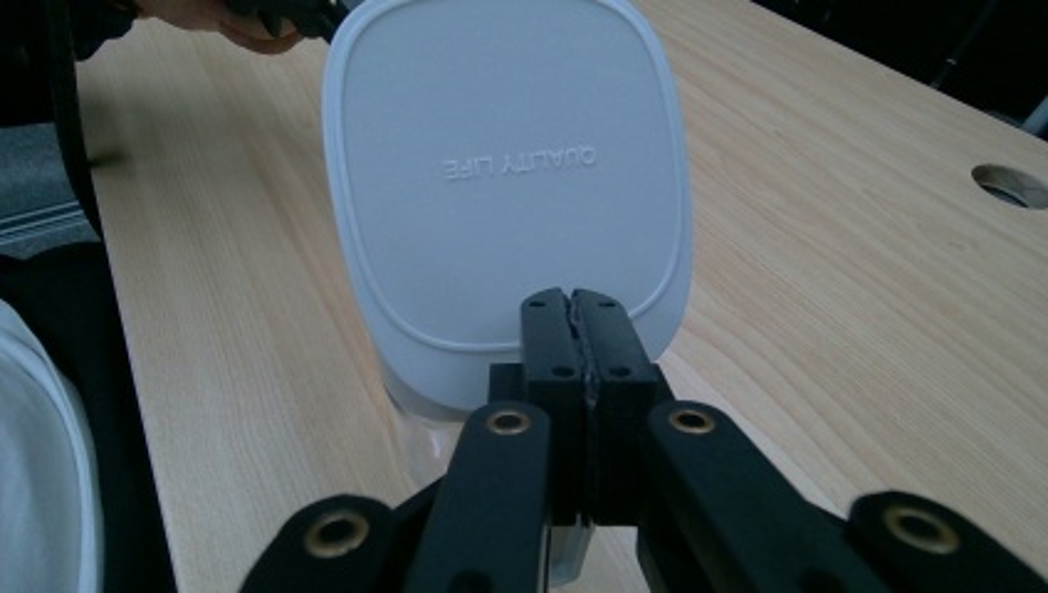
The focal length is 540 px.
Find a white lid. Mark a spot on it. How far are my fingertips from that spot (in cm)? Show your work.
Where the fingertips would meet: at (565, 337), depth: about 11.2 cm
White lid: at (502, 139), depth: about 10.5 cm
Ahead = object depth - fingertip depth = 10.5 - 11.2 = -0.7 cm
Right of the fingertips: about -1.3 cm
Down from the fingertips: about -3.9 cm
Straight-line distance = sqrt(ahead^2 + right^2 + down^2) = sqrt((-0.7)^2 + (-1.3)^2 + (-3.9)^2) = 4.2 cm
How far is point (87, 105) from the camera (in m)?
0.353
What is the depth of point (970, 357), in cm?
26.2
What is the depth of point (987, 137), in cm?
40.2
